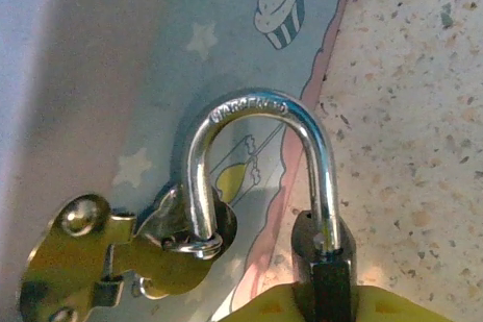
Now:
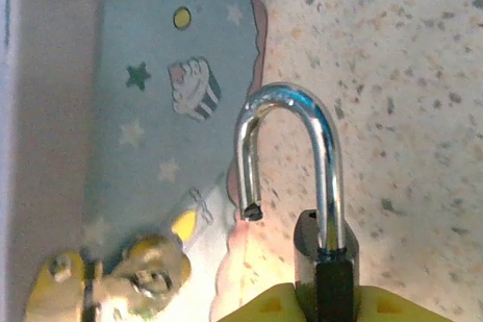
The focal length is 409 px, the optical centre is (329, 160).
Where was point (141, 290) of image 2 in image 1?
moved
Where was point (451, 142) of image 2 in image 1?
out of view
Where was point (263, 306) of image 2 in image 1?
on the gripper
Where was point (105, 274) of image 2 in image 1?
moved
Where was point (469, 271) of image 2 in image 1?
out of view
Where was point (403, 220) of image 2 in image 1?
out of view
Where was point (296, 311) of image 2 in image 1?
on the gripper
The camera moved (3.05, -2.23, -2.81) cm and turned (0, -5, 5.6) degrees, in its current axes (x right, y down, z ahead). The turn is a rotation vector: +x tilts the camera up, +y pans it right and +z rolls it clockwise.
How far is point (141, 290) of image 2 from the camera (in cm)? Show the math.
Match in image 1: it moved, so can't triangulate
Estimated depth ≈ 10.2 cm
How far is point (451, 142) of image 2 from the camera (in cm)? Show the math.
Match in image 1: out of view, so can't triangulate
Estimated depth ≈ 10.9 cm
